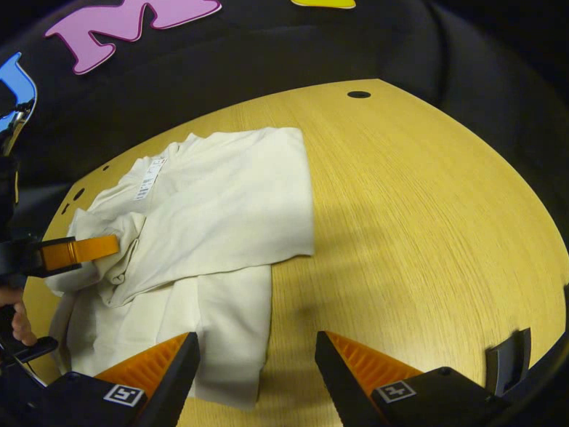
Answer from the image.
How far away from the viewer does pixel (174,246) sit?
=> about 258 millimeters
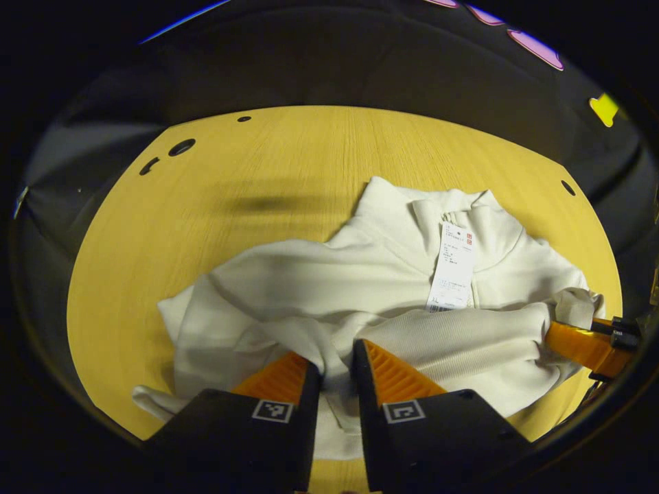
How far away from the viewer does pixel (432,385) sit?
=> about 71 millimeters
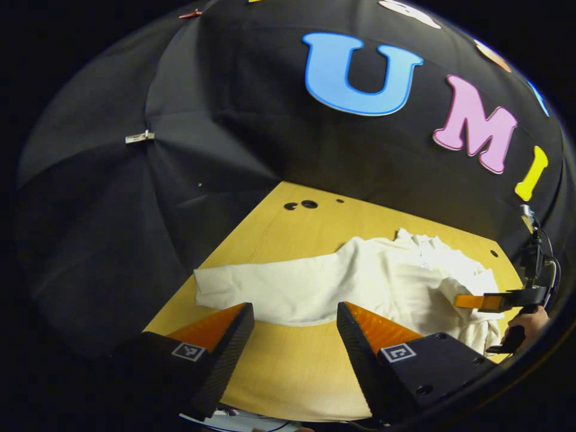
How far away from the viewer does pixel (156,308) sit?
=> about 528 millimeters
